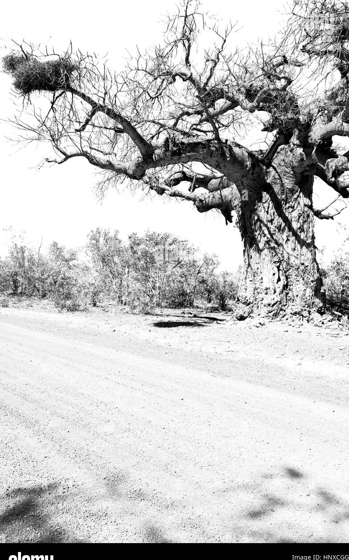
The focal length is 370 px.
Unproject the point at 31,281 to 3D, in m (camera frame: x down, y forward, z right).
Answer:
(0.06, 22.07, -8.49)

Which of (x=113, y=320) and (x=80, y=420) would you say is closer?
(x=80, y=420)

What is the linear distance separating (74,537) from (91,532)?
92 millimetres

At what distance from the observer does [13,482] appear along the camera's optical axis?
8.49 feet

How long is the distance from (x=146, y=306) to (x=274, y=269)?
6.50 metres

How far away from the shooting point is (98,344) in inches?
308

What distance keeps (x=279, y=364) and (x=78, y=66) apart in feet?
27.5

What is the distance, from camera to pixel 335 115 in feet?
29.9

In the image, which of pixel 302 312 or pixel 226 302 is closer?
pixel 302 312

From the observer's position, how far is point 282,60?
900 cm

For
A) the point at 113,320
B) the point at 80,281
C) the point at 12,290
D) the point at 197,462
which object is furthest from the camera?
the point at 12,290

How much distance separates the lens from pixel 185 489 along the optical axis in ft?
8.25

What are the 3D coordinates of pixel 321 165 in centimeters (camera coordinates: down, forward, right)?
(-356, 1133, 454)

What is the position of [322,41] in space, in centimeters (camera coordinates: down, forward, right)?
(-471, 717, 293)

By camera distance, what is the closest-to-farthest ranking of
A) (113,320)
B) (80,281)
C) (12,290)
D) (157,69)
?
(157,69), (113,320), (80,281), (12,290)

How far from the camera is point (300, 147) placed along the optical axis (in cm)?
1042

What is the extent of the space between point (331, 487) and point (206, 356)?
439 cm

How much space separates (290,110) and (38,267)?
17.9 metres

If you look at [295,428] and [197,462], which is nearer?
[197,462]

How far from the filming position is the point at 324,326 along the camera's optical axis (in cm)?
945

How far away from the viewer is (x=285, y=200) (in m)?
10.8

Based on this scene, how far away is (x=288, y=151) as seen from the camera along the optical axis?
10832mm
